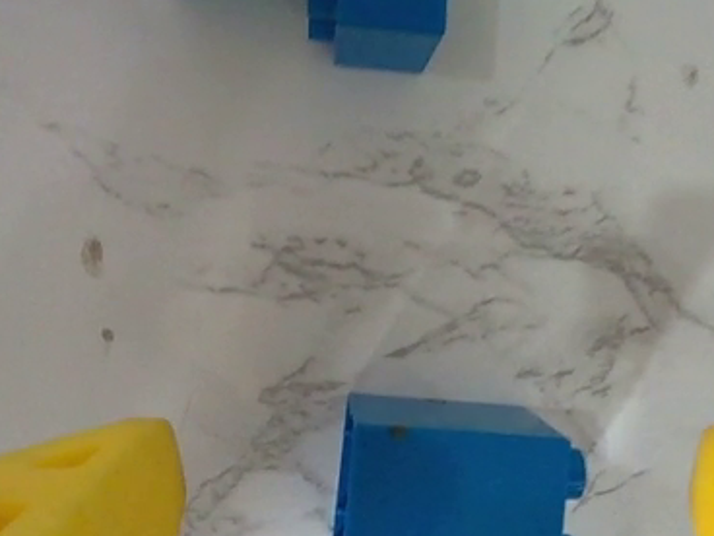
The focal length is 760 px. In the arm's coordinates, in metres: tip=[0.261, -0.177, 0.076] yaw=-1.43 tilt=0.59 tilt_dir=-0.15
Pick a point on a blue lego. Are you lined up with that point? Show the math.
Blue lego: pixel (453, 509)
Going straight down, the gripper lands at: (394, 401)
Error right in the image ≈ 0.009 m
Error up in the image ≈ -0.017 m
Image right, in the arm's axes = (cos(yaw), sin(yaw)) = (cos(-1.43), sin(-1.43)) = (0.140, -0.990)
Image up, in the arm's axes = (-sin(yaw), cos(yaw)) = (0.990, 0.140)
Move = error right * image right + error up * image up = 0.009 * (0.140, -0.990) + (-0.017) * (0.990, 0.140) = (-0.016, -0.011) m
New position = tip + move = (0.261, -0.177) + (-0.016, -0.011) = (0.245, -0.188) m
Length of the move = sqrt((-0.016)^2 + (-0.011)^2) = 0.019 m
Lined up (within 0.02 m)? 0.019 < 0.02, so yes
